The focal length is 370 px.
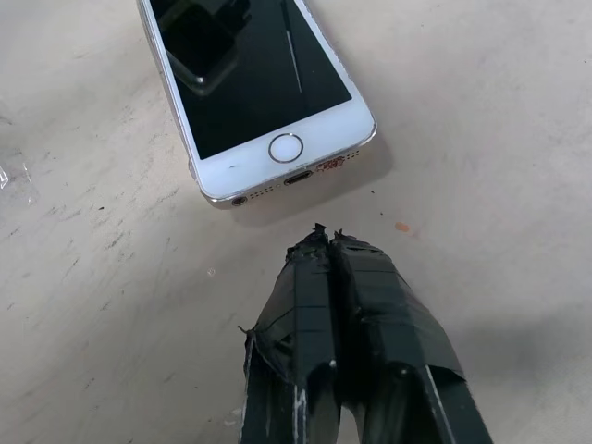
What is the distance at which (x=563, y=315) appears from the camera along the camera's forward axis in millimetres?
99

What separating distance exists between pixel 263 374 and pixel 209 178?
65mm

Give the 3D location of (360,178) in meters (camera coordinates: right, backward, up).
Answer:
(0.022, -0.119, 0.014)

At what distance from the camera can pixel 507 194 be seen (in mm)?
112

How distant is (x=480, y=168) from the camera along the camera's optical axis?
0.116 m

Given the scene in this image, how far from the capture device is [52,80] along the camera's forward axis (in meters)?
0.147

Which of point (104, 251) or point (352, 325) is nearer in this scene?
point (352, 325)

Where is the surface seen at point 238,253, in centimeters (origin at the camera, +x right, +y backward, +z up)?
(-1.7, -11.6, -1.0)

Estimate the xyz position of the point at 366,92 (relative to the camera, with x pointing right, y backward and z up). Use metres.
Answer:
(0.027, -0.128, 0.045)

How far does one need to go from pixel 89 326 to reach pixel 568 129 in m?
0.165

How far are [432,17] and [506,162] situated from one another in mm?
62

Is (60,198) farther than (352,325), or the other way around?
(60,198)

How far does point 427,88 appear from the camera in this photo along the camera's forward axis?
0.126m

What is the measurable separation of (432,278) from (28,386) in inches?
4.94

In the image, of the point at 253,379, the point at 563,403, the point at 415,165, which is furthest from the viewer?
the point at 415,165

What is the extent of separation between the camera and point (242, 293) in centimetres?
11.1

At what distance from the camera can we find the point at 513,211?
0.362 ft

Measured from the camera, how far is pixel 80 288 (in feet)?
0.389

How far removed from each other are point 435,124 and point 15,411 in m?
0.158

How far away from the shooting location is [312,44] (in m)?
0.123

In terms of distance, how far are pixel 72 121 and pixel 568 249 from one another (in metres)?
0.175

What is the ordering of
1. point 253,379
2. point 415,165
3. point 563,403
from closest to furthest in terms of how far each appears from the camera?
point 253,379
point 563,403
point 415,165
